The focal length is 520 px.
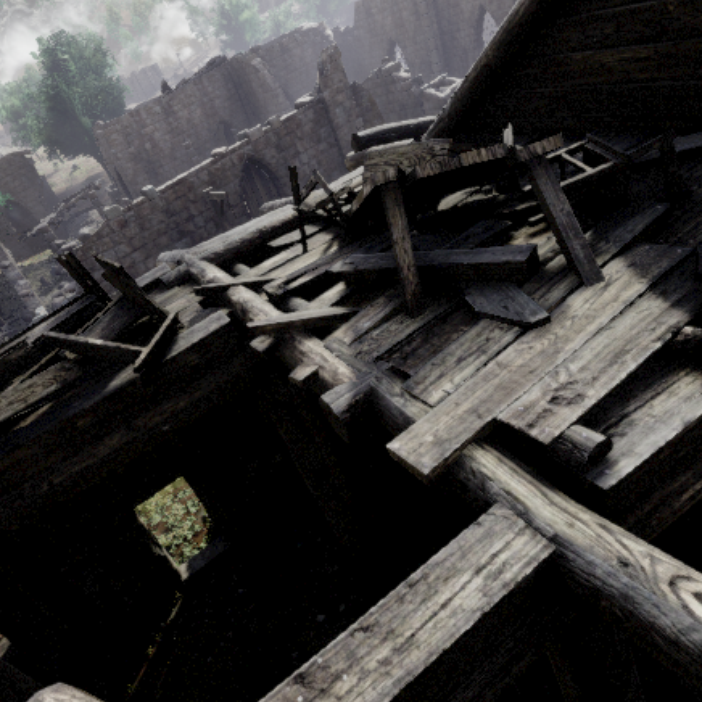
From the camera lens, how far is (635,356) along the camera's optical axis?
3.16 m

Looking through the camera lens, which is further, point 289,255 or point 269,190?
point 269,190

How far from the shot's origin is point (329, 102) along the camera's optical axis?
20.6 metres

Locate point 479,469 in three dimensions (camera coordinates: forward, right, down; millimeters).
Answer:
(2983, 742, 691)

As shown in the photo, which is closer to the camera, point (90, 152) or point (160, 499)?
point (160, 499)

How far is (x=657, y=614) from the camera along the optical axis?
2.12 meters

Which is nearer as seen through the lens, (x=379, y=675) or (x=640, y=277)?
(x=379, y=675)

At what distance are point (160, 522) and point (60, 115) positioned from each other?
45.4m

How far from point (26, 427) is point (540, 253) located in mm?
5133

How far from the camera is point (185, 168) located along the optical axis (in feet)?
122

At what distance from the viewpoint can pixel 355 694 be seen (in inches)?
86.9

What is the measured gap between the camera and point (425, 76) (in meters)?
37.1

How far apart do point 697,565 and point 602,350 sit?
21.1ft

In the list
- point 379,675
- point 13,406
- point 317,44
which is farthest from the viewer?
point 317,44

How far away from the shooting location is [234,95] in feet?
124

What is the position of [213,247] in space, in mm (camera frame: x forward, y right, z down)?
(7671, -2040, -1522)

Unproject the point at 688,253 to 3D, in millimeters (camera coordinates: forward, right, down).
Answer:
(3754, 2344, -667)

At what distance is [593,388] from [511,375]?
504 mm

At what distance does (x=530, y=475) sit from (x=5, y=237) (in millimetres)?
44458

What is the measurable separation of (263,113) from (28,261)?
19.3 meters

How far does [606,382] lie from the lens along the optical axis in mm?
3075

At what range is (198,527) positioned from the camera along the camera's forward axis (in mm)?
11163

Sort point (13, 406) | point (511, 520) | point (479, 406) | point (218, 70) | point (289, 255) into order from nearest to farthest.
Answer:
point (511, 520)
point (479, 406)
point (13, 406)
point (289, 255)
point (218, 70)
